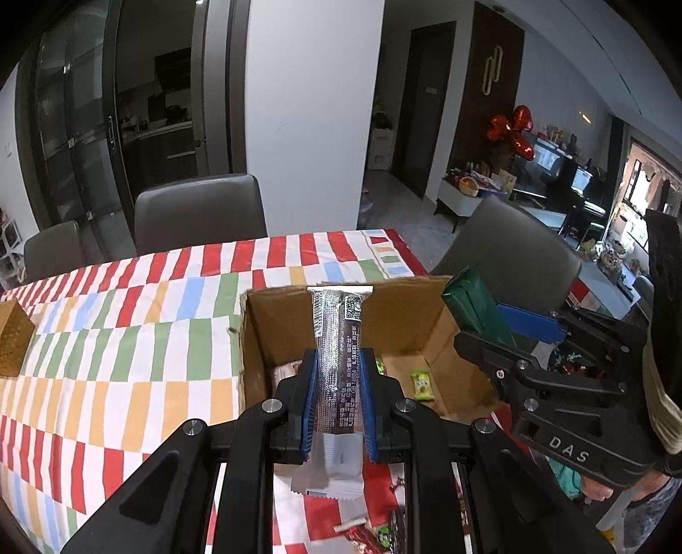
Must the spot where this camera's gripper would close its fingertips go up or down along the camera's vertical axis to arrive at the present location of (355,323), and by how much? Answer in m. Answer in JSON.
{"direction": "up", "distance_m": 0.019}

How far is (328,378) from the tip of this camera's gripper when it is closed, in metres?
0.023

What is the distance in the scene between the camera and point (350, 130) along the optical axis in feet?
3.624

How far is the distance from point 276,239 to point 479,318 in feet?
1.634

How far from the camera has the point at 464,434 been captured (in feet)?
0.216

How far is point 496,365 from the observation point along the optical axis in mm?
113

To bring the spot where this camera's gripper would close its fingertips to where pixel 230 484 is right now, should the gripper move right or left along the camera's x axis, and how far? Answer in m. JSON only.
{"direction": "left", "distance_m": 0.026}

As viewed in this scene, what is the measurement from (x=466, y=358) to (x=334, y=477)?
3.89 inches

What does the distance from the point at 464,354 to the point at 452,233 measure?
2.366m

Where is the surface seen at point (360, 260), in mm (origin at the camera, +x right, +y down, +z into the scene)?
(47, -60, 533)

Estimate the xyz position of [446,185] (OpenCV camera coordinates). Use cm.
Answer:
(100.7, -97.0, 215.6)

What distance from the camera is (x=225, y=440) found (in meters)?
0.065

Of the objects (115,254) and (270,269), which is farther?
(115,254)

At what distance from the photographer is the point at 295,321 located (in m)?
0.267

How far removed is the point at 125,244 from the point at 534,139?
3877mm

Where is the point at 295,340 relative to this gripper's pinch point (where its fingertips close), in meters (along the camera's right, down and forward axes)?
(-0.048, 0.023, 0.159)

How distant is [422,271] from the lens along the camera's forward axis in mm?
523

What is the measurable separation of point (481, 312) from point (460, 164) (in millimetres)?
2539

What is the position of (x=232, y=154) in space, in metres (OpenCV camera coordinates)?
(-0.495, -0.641, 1.048)

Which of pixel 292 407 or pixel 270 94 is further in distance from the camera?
pixel 270 94

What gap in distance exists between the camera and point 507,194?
2043 millimetres

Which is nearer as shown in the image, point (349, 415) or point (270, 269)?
point (349, 415)

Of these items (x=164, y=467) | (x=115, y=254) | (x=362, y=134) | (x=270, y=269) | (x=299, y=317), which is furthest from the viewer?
(x=115, y=254)

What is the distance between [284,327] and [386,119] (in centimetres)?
366.5

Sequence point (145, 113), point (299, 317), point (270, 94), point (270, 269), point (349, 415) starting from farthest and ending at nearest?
point (145, 113) → point (270, 94) → point (270, 269) → point (299, 317) → point (349, 415)

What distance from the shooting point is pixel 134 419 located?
24.3 cm

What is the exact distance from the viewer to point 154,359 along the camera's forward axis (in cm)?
31.9
